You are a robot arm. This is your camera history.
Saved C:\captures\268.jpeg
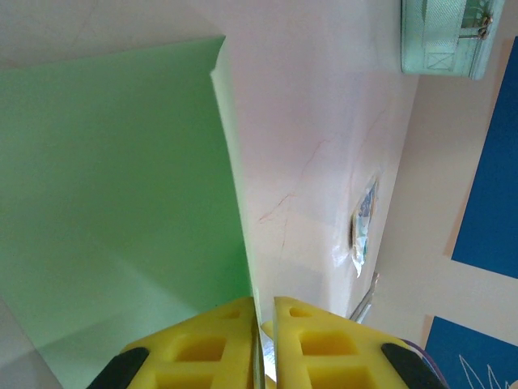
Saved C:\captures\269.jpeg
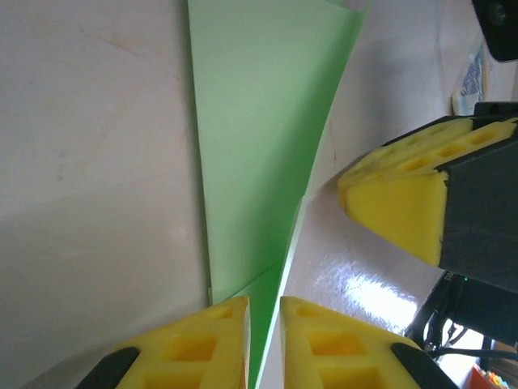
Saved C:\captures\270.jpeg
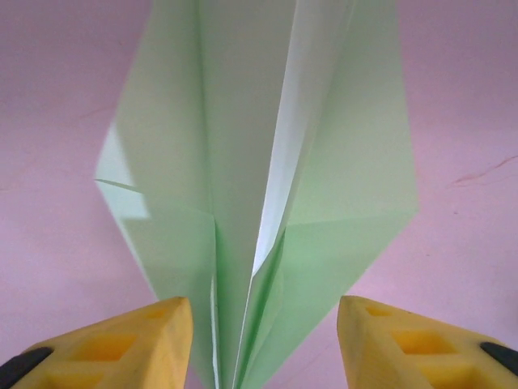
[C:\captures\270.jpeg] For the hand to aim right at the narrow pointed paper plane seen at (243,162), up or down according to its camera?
up
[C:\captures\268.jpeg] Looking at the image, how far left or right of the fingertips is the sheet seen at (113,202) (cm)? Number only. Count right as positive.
-4.7
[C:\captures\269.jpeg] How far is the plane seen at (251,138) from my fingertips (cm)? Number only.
5.9
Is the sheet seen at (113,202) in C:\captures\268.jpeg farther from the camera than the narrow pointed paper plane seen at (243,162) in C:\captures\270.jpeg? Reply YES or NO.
NO.
